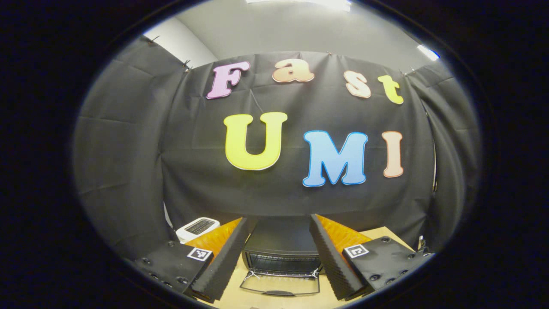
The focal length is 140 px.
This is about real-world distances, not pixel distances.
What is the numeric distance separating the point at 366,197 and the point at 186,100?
4.586 ft

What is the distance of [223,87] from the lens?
2.501ft

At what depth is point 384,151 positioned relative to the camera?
0.610m

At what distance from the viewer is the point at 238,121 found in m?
0.723

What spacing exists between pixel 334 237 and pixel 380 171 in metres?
0.763

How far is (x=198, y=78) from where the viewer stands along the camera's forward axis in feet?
2.593

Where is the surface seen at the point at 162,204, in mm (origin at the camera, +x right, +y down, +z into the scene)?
(-776, 369, 658)

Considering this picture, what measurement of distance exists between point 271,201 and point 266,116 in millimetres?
507

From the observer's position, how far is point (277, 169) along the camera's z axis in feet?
2.215

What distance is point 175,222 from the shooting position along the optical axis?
0.748 meters

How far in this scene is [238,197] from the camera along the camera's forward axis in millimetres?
694

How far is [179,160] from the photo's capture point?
0.739 meters

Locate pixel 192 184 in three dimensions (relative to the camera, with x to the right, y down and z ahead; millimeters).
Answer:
(-511, 189, 728)

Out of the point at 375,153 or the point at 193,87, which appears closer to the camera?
the point at 375,153

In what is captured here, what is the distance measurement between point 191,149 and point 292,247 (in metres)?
0.794

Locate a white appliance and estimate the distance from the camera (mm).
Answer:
(197, 227), 474 mm

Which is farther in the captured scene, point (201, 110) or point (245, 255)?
point (201, 110)

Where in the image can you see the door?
[279, 283]

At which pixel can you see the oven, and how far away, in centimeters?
(281, 244), 37.7 centimeters
